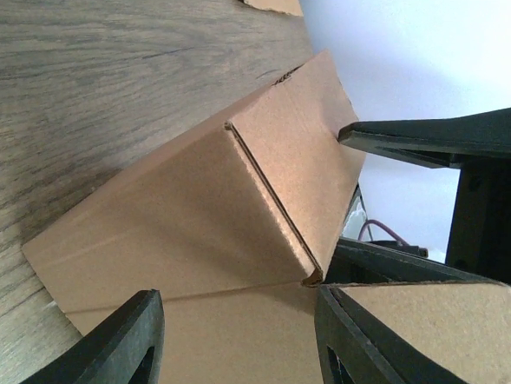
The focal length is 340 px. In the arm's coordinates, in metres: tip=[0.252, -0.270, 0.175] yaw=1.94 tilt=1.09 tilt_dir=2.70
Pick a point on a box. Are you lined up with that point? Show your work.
Box: pixel (226, 220)
Spot straight below the gripper: (2, 286)
Offset right in the picture ≈ -0.003 m
Offset up in the picture ≈ 0.025 m
Picture right, in the arm's axes = (cos(yaw), sin(yaw)) = (cos(1.94), sin(1.94)) = (-0.361, 0.933)
Picture up, in the arm's axes = (-sin(yaw), cos(yaw)) = (-0.933, -0.361)
Move = offset right × picture right + offset up × picture up = -0.003 × (-0.361, 0.933) + 0.025 × (-0.933, -0.361) = (-0.022, -0.012) m
New position = tip + move = (0.252, -0.270) + (-0.022, -0.012) = (0.230, -0.282) m
Distance to move = √((-0.022)² + (-0.012)²) = 0.025 m
Lined up (within 0.02 m)? 0.025 ≥ 0.02, so no
